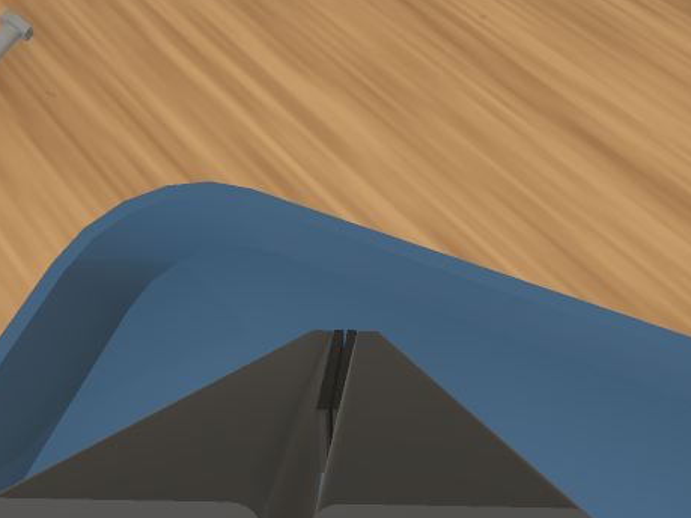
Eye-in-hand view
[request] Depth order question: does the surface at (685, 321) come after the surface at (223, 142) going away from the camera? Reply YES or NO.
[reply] NO
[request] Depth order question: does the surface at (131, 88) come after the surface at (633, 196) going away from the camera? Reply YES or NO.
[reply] YES
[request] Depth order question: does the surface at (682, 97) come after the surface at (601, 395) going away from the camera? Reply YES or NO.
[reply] YES
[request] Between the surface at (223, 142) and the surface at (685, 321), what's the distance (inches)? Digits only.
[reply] 6.1
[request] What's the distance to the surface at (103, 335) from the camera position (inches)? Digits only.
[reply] 5.8
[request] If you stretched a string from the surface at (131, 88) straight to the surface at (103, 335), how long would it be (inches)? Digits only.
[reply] 3.7
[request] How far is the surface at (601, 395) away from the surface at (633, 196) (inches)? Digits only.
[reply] 2.6
